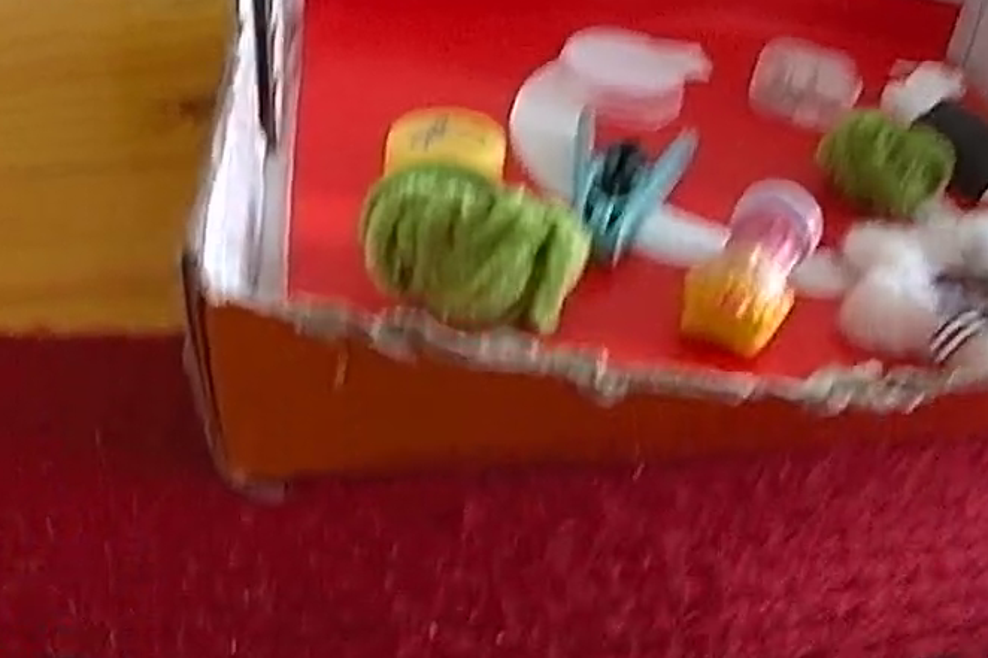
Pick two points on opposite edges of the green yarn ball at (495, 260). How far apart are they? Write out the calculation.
True size ~ 4.3 cm
Edge pixels: (363, 211), (570, 288)
Apparent size = sqrt((570 - 363)**2 + (288 - 211)**2) = 221 px
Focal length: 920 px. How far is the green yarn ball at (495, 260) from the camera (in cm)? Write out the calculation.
Distance = focal length * true size / apparent size = 920 * 4.3 / 221 = 17.9 cm
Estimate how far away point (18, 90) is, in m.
0.261
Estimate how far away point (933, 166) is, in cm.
22.9
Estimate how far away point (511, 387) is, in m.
0.131
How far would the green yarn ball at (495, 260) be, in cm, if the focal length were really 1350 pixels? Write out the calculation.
Distance = focal length * true size / apparent size = 1350 * 4.3 / 221 = 26.3 cm
